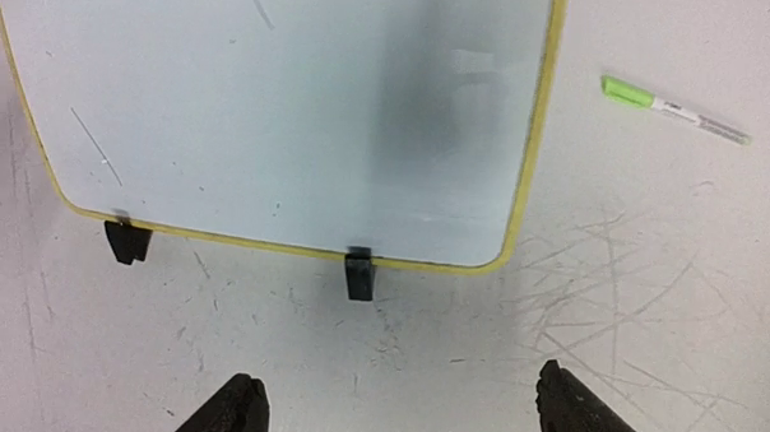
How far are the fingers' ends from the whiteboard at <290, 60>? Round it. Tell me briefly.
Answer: 14 cm away.
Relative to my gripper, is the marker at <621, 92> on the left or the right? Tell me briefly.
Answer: Right.
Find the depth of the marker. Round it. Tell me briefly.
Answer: 30 cm from the camera.
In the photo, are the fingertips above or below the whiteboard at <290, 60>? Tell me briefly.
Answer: The fingertips appear below the whiteboard at <290, 60> in the photo.
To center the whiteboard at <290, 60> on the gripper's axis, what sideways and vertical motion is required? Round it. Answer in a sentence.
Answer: Move 5 cm to the left and 5 cm up.
